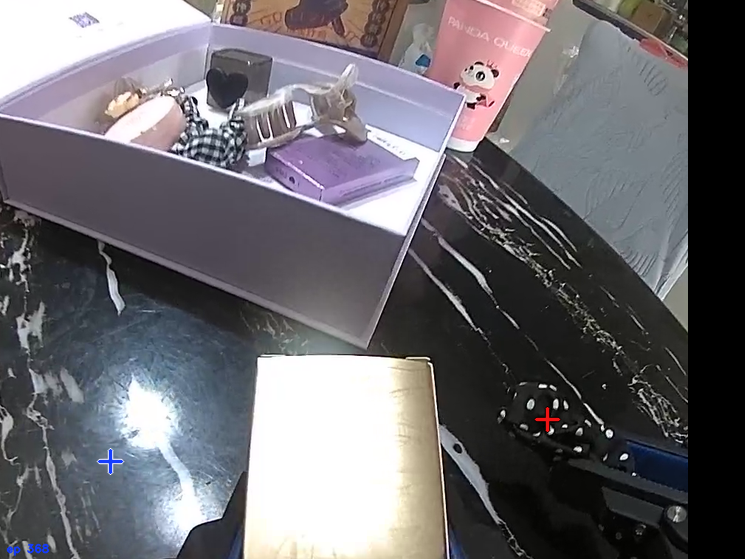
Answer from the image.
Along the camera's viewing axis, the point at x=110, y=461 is 13 centimetres out.
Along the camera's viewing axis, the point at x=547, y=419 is 14 centimetres out.
